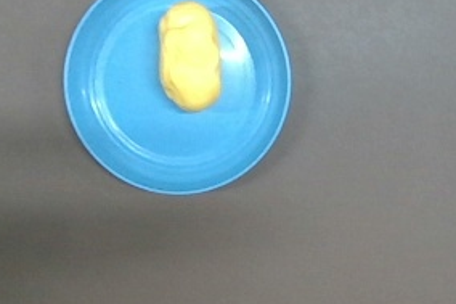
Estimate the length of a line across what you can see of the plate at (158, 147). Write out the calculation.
Real size ≈ 19.8 cm
Edge pixels: (65, 81), (289, 81)
Apparent size = 289 − 65 = 224 px
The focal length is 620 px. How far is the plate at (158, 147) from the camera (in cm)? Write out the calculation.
Depth = focal length × real size / apparent size = 620 × 19.8 / 224 = 54.8 cm
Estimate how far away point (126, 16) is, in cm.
55.0
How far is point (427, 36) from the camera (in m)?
0.57
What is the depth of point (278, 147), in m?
0.57
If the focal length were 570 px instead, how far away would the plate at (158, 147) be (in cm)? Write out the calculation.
Depth = focal length × real size / apparent size = 570 × 19.8 / 224 = 50.4 cm
